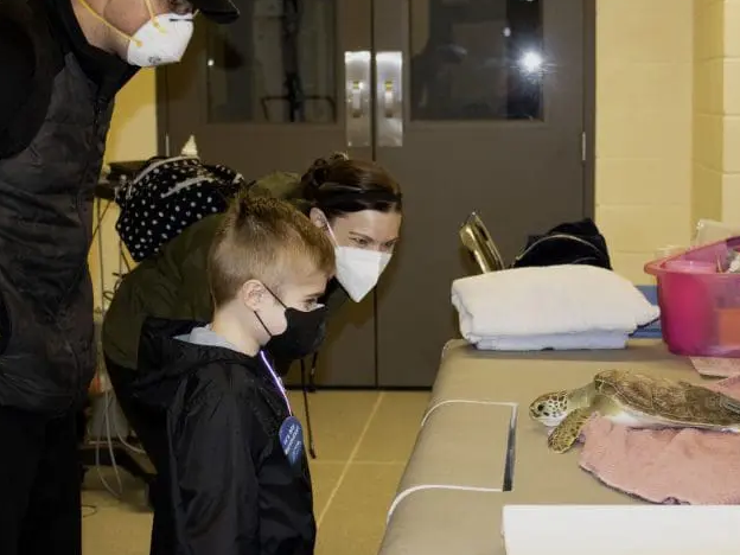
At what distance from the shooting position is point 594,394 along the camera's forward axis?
2.07 metres

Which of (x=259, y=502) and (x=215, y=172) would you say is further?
(x=215, y=172)

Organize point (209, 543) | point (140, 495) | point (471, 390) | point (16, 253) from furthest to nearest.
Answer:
point (140, 495), point (471, 390), point (16, 253), point (209, 543)

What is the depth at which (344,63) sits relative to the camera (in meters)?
5.26

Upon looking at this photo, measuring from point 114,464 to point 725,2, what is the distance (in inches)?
92.9

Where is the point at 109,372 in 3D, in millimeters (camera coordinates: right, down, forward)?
(-517, 190, 2653)

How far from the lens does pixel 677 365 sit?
2.59m

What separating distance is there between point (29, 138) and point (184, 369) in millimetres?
447

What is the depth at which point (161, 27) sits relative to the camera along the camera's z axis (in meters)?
2.20

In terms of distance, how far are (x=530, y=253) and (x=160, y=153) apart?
260 centimetres

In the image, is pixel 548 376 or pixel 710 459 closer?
pixel 710 459

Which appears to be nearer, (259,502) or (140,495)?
(259,502)

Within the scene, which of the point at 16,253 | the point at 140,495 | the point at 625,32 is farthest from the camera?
the point at 625,32

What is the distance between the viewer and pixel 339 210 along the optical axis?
2404 mm

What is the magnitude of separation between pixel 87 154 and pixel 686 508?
1.14m

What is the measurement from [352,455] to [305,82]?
1634mm

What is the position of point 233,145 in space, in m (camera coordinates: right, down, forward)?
(-0.55, -0.53, 5.34)

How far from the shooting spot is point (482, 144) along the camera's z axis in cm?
524

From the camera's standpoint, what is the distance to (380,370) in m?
5.42

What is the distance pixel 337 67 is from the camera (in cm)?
527

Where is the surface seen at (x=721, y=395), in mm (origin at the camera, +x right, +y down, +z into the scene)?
(554, 186, 2072)

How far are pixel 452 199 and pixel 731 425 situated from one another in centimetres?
334

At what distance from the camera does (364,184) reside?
240 centimetres
